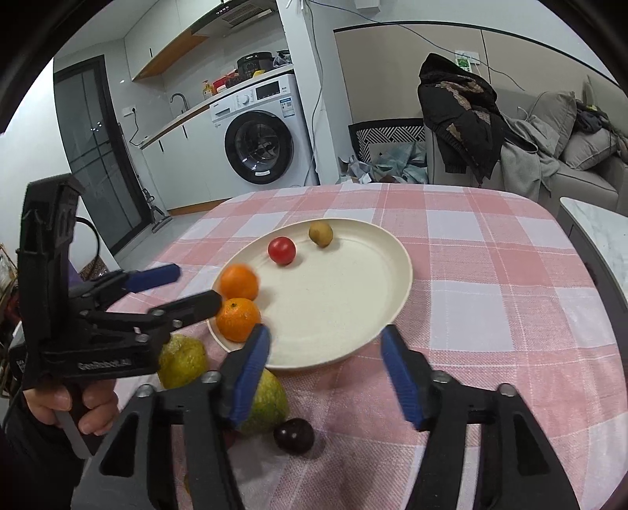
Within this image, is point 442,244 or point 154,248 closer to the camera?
point 442,244

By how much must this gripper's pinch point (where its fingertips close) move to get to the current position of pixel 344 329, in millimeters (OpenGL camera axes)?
(14, -10, -64)

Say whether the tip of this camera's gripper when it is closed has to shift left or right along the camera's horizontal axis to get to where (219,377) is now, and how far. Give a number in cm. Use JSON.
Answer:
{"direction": "left", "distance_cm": 3.9}

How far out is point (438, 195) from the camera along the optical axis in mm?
348

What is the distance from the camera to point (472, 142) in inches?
26.43

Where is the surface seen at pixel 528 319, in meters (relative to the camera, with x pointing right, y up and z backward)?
(0.177, -0.042, -0.152)

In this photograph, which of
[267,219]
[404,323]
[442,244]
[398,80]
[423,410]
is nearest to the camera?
[423,410]

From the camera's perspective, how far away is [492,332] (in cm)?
15.7

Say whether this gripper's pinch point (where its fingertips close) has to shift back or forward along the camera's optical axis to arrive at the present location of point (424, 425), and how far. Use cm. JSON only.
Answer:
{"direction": "back", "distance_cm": 6.7}

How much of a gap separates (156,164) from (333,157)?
1.800 meters

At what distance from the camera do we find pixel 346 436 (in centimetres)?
12.7

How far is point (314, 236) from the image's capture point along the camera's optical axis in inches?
10.86

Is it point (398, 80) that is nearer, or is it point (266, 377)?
point (266, 377)

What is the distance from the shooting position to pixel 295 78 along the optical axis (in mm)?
971

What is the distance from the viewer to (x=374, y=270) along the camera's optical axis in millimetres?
235

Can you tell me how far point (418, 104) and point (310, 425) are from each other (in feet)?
5.855

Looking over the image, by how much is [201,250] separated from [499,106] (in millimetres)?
1755

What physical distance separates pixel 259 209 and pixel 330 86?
3.769ft

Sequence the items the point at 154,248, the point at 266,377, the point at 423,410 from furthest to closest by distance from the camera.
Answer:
the point at 154,248
the point at 266,377
the point at 423,410

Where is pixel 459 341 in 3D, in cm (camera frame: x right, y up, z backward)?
(10.3, -5.4, -16.1)

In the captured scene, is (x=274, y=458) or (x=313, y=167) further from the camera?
(x=313, y=167)

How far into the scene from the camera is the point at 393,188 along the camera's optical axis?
395 millimetres

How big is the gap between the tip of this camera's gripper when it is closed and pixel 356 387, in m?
0.055

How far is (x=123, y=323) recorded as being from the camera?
0.095m

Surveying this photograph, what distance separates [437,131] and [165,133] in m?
2.062

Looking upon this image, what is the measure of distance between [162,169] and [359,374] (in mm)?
2468

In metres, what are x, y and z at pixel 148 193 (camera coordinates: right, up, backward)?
(-1.797, 0.802, -1.859)
